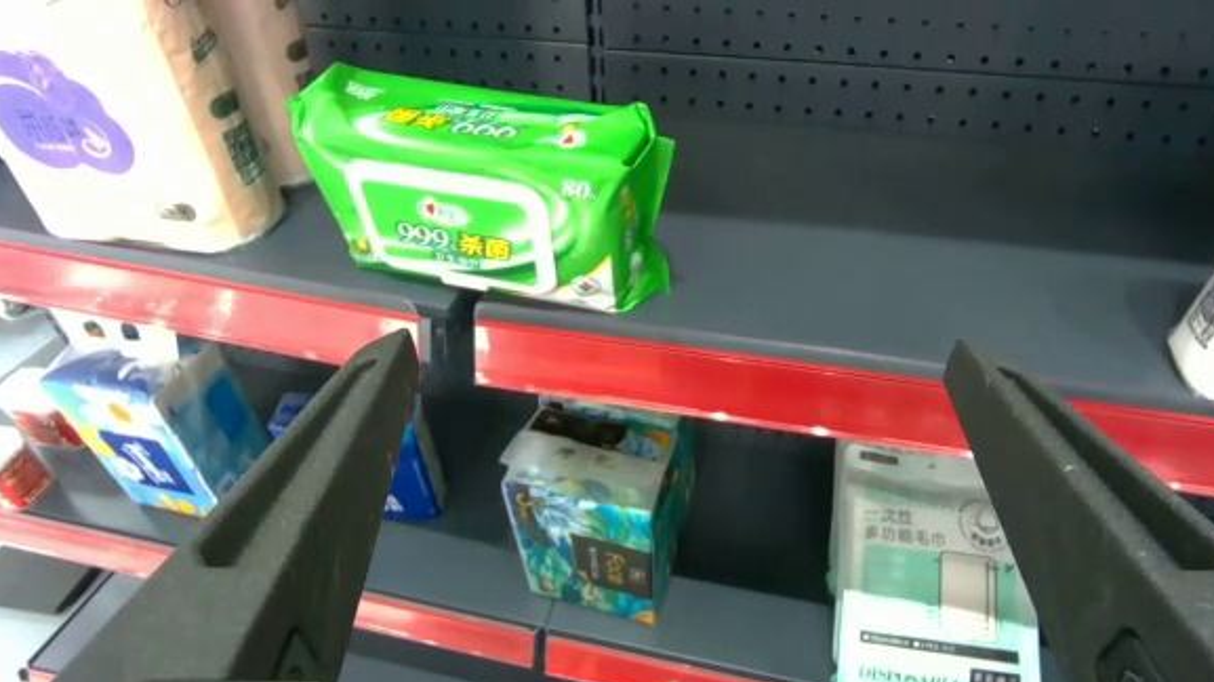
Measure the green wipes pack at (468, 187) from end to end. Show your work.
Actual size ≈ 19.2 cm
Endpoints: (307, 166), (659, 212)
Size in pixels = √((659 - 307)² + (212 - 166)²) = 355 px
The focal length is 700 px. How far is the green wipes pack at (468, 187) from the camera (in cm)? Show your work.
Depth = focal length · actual size / size in pixels = 700 · 19.2 / 355 = 37.9 cm
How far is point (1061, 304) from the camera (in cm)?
40.6
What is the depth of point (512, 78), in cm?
62.1
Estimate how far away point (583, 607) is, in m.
0.693
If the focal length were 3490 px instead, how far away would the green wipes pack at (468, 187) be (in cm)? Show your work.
Depth = focal length · actual size / size in pixels = 3490 · 19.2 / 355 = 188.8 cm
